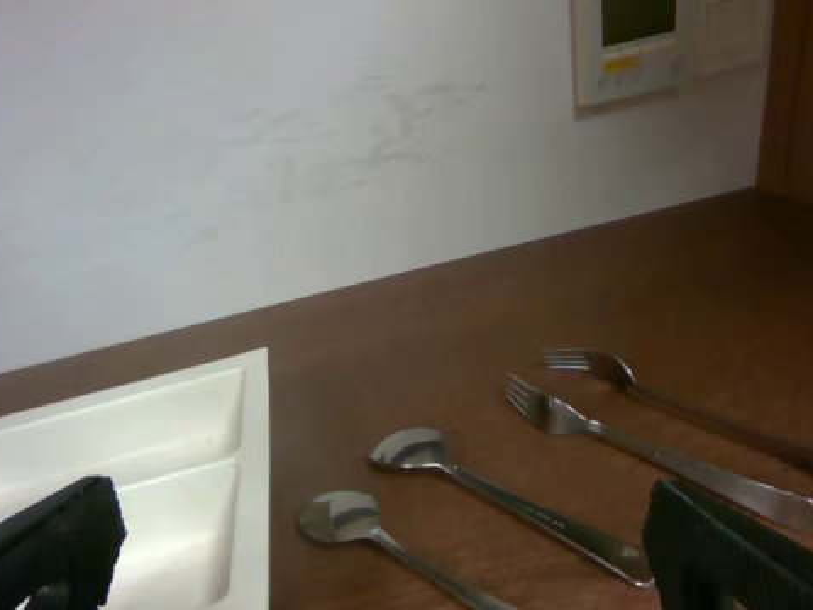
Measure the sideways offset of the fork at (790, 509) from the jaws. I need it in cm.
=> It's 20.9 cm to the right.
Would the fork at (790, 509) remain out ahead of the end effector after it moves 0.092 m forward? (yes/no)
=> Yes
